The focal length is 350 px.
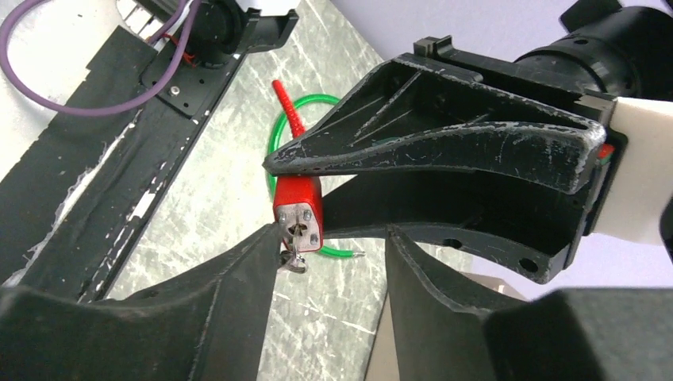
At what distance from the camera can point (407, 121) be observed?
151mm

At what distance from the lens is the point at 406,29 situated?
26.43 inches

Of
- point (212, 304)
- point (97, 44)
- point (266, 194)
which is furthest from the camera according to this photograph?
point (266, 194)

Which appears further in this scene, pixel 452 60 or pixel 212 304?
pixel 452 60

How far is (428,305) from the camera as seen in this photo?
0.069 meters

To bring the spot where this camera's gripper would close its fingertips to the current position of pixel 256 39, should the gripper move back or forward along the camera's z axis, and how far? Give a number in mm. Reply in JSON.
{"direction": "forward", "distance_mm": 214}

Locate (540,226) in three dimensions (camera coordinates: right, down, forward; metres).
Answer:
(0.082, 0.016, 0.143)

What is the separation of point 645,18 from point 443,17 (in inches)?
20.35

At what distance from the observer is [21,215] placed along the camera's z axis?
31.5 centimetres

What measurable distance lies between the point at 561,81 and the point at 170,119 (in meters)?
0.413

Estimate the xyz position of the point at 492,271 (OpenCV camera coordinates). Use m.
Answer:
(0.361, 0.200, 0.826)

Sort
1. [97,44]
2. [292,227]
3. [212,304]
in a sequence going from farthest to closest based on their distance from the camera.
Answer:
1. [97,44]
2. [292,227]
3. [212,304]

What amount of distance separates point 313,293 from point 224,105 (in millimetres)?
304

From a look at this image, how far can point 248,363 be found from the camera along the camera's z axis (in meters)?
0.100

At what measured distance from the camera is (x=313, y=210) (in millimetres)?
145

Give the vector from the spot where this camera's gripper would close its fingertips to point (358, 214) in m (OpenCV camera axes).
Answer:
(0.013, -0.006, 0.021)

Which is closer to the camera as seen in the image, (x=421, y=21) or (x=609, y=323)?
(x=609, y=323)

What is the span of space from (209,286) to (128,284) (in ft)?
1.180

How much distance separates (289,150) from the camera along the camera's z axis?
0.156 metres

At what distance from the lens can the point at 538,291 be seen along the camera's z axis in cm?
73.4

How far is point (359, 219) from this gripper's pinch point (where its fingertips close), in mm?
24

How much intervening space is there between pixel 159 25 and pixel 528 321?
0.497m

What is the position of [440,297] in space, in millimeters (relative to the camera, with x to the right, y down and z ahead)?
(21, 23, 72)

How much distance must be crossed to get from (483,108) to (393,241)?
0.203ft

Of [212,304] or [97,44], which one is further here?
[97,44]

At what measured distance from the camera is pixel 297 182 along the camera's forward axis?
0.491 ft

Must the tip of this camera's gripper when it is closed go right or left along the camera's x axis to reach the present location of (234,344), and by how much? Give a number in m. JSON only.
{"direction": "left", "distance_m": 0.022}
